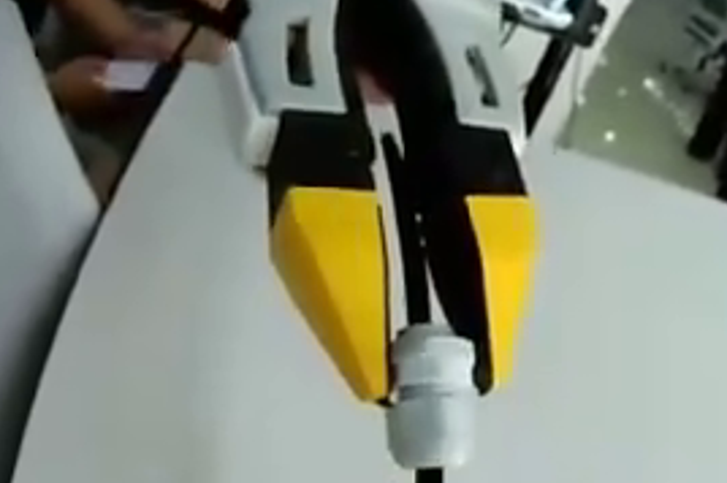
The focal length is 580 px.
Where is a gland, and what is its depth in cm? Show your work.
Position in the image: (432, 402)
Edge pixels: (432, 324), (432, 468)
Span in pixels = 468 − 324 = 144 px
True span ≈ 3.1 cm
Distance = focal length × true span ÷ span in pixels = 580 × 3.1 ÷ 144 = 12.5 cm
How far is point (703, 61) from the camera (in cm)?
390.8
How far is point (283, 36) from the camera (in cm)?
14.5
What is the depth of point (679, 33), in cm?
420.4
